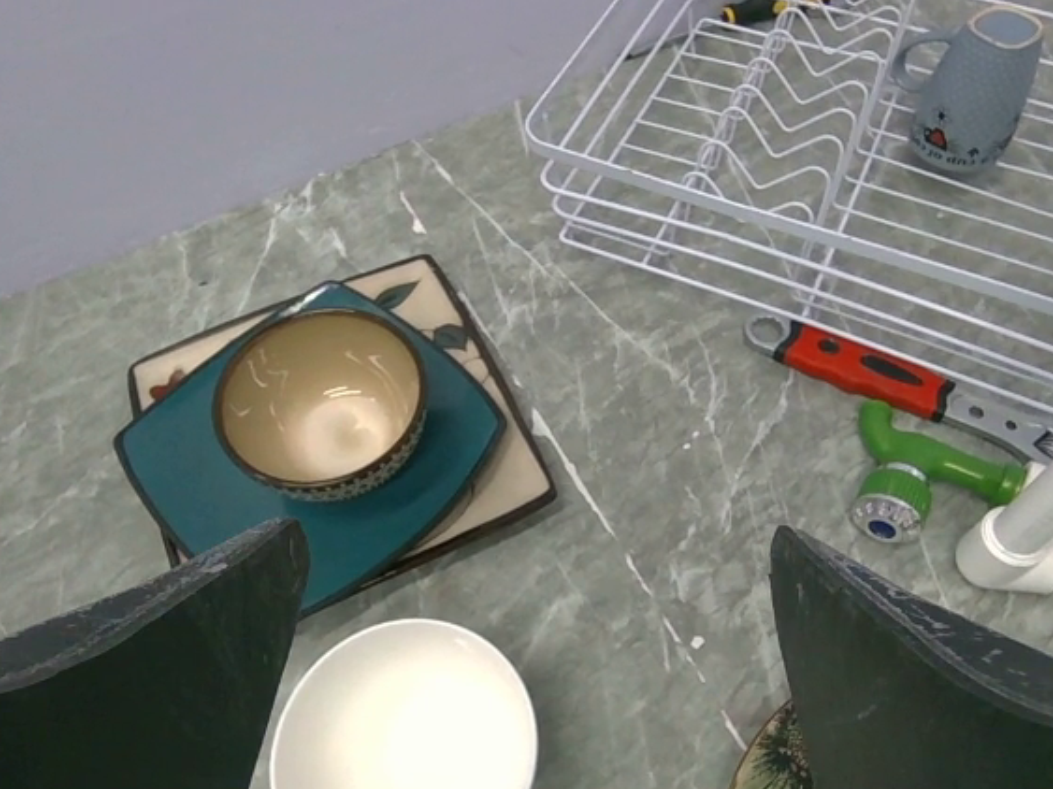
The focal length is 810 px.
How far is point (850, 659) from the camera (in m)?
0.107
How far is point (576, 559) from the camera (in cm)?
46.3
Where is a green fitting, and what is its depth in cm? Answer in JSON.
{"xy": [898, 447], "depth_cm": 46.9}
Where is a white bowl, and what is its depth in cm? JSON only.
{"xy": [403, 765], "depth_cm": 38.8}
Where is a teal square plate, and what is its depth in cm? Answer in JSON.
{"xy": [204, 500], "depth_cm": 44.9}
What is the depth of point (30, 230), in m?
0.547
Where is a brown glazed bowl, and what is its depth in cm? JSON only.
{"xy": [320, 401], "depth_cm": 46.7}
